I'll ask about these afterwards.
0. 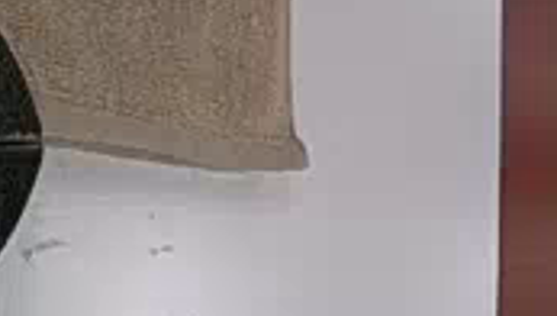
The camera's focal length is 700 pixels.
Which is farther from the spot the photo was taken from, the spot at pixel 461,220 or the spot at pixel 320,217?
the spot at pixel 461,220
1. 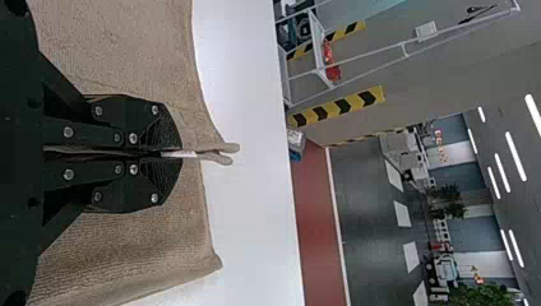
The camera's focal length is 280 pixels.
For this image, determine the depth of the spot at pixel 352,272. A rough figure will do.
3056 mm
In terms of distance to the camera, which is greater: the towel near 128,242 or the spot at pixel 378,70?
the spot at pixel 378,70
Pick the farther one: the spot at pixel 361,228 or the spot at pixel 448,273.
the spot at pixel 448,273
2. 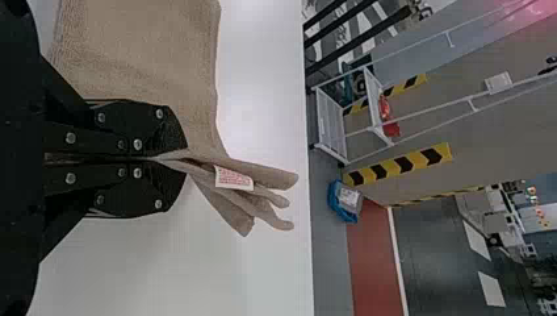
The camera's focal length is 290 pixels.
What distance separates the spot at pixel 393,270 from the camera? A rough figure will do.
2646 mm
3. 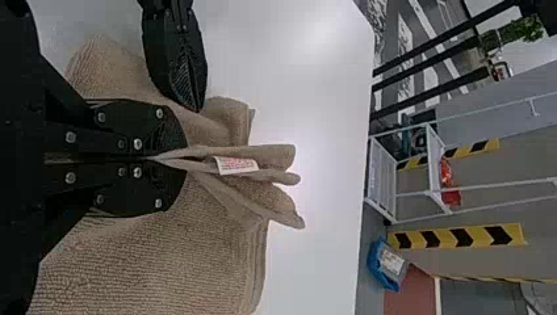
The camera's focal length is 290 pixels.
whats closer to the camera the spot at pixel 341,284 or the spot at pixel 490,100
the spot at pixel 341,284
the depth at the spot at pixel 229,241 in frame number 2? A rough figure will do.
338 mm
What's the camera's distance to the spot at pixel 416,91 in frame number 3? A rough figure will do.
3449 mm
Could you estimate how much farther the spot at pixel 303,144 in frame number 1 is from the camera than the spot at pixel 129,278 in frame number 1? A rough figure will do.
2007 mm
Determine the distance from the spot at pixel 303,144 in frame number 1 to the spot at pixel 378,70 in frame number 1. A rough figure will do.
783 mm
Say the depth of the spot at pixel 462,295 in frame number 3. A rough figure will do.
2905 mm
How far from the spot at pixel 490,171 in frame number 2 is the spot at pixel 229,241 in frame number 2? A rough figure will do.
2312 mm
